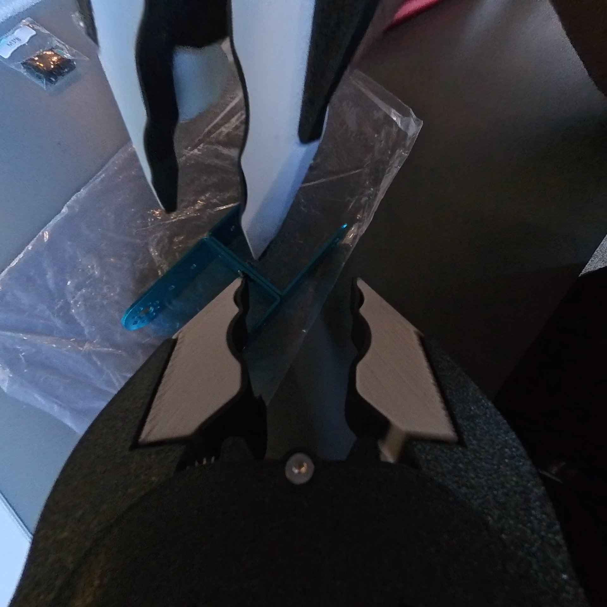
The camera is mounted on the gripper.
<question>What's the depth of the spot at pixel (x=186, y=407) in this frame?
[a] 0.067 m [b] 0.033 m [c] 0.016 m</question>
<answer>a</answer>
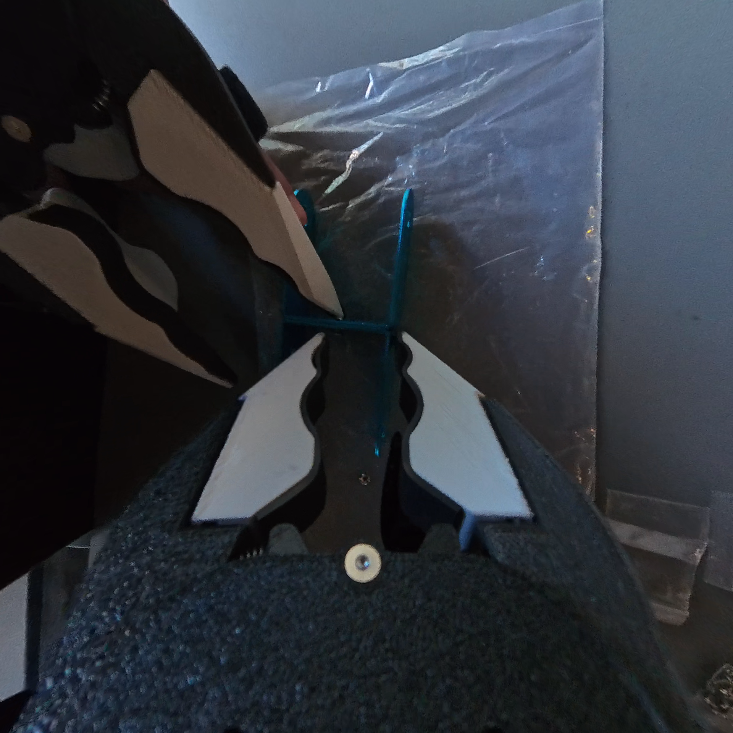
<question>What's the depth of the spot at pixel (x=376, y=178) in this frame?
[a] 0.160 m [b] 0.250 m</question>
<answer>a</answer>
